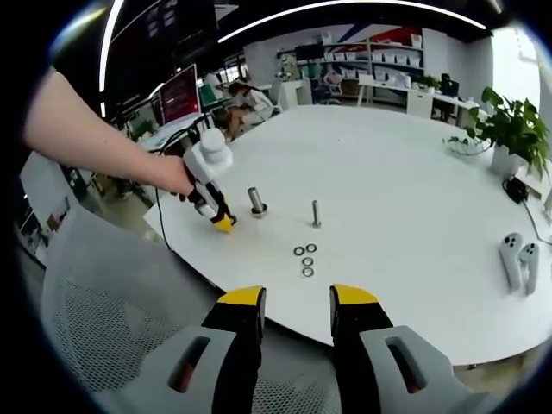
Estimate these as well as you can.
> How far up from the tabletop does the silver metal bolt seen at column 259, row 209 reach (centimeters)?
approx. 6.6 cm
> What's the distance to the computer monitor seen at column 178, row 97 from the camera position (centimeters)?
approx. 63.9 cm
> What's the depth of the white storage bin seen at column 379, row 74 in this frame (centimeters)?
approx. 366.5 cm
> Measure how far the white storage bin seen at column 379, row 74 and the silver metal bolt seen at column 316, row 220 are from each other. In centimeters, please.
approx. 563.6 cm
